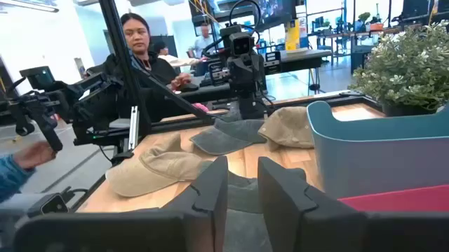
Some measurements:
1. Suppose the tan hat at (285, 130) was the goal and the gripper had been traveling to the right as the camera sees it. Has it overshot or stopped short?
stopped short
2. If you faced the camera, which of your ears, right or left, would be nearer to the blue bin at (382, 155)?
left
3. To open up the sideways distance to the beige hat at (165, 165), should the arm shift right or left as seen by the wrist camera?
right
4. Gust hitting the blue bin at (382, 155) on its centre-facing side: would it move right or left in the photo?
right
